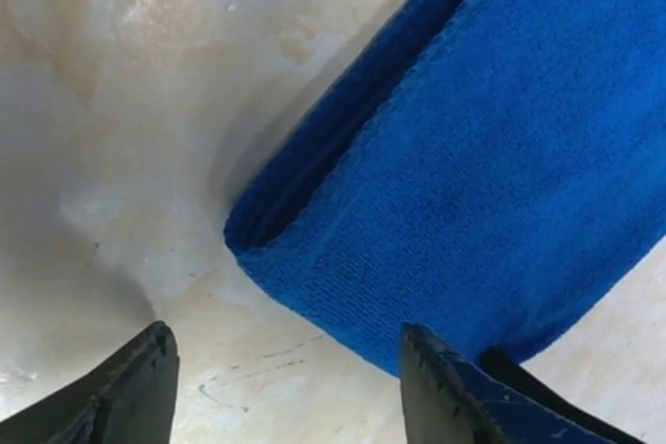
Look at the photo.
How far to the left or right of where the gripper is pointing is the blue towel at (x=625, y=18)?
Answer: Estimate: 8.8cm right.
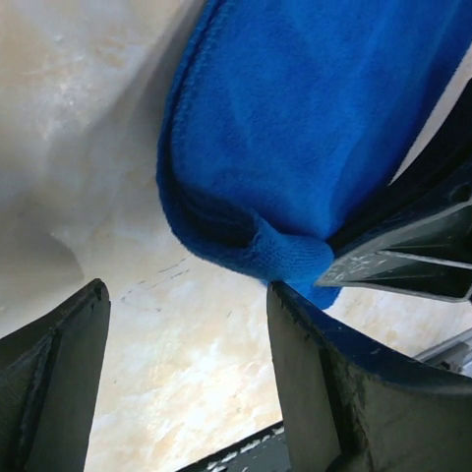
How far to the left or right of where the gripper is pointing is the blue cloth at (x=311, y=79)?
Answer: Estimate: 5.3cm right.
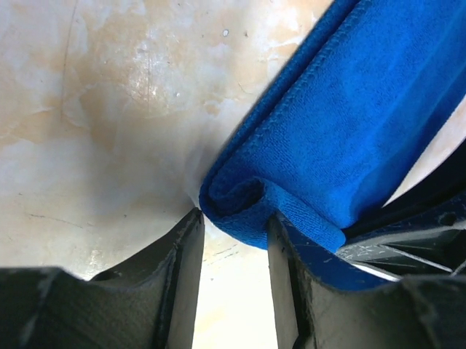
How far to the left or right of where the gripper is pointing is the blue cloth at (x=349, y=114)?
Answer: Estimate: 6.2cm right.
